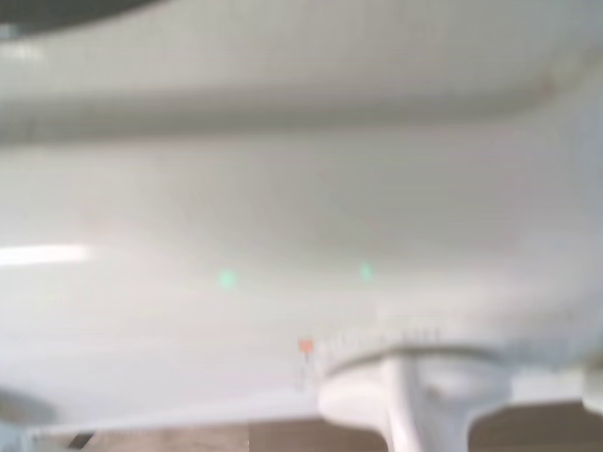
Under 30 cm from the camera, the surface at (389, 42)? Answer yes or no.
Yes
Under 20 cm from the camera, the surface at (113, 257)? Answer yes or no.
Yes
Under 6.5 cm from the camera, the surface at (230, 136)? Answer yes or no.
No
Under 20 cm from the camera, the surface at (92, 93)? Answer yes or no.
Yes
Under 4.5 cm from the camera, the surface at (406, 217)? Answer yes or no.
No
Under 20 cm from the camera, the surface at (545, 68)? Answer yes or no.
Yes
